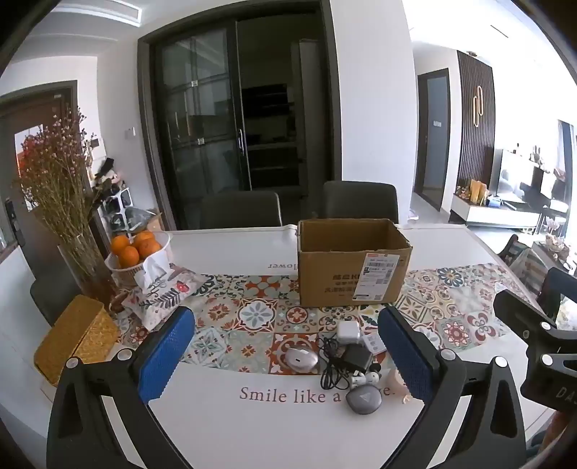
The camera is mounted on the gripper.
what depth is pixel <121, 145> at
1.46 m
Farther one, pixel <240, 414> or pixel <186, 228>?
Pixel <186, 228>
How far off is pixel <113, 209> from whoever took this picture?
1.55 m
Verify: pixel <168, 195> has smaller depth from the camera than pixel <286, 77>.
Yes
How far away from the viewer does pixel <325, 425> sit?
0.26 m
